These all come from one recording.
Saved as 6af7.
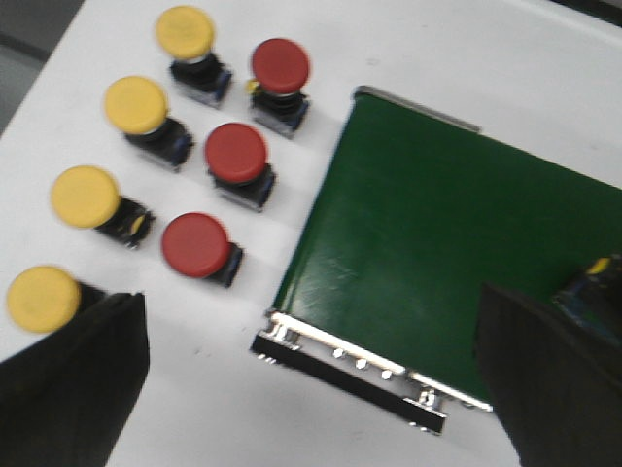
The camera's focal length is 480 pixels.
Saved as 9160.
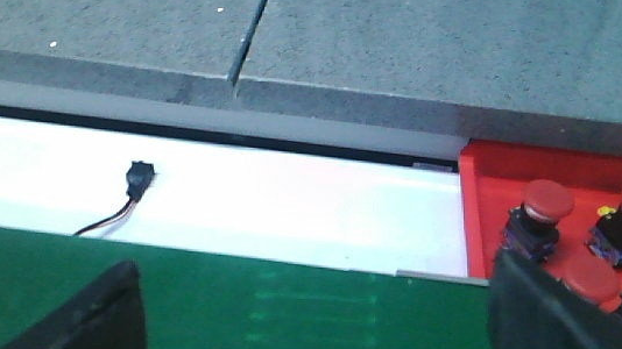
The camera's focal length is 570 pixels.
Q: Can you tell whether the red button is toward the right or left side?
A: right
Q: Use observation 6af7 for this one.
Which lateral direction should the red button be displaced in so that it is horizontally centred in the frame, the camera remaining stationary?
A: right
